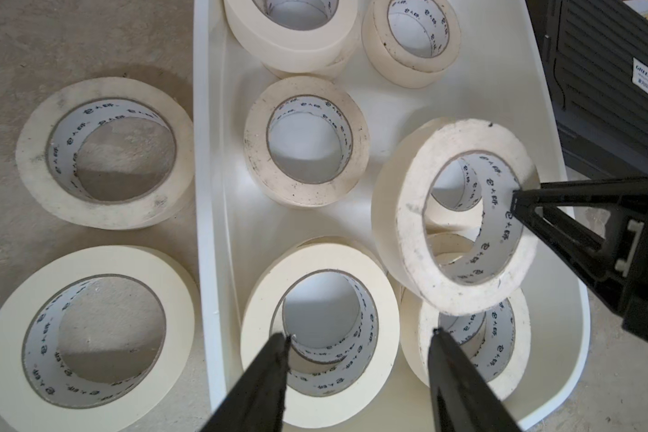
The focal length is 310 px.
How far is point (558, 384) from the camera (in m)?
0.266
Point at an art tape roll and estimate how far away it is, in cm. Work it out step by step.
Position in the image: (59, 407)
Endpoints: (36, 272), (148, 411)
Size in the image = √((148 - 36)² + (411 - 272)²) = 179 px
True size ≈ 11.6 cm
Distance from the camera = focal length × true size / size in the image = 310 × 11.6 / 179 = 20.1 cm
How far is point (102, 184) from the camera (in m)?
0.257
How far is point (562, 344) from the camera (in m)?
0.290
